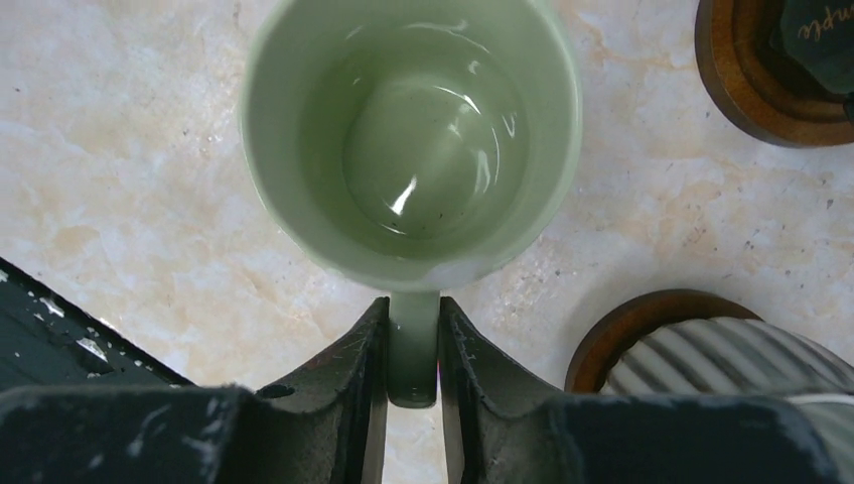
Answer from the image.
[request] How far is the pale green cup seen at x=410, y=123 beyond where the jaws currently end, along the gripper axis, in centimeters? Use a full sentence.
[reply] Along the gripper's pointing direction, the pale green cup seen at x=410, y=123 lies ahead of the fingertips by 4.4 centimetres.
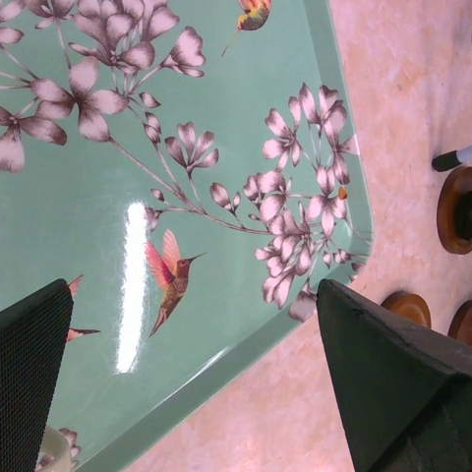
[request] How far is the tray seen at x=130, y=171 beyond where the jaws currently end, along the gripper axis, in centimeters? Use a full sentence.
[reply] Along the gripper's pointing direction, the tray seen at x=130, y=171 lies ahead of the fingertips by 12.4 centimetres.
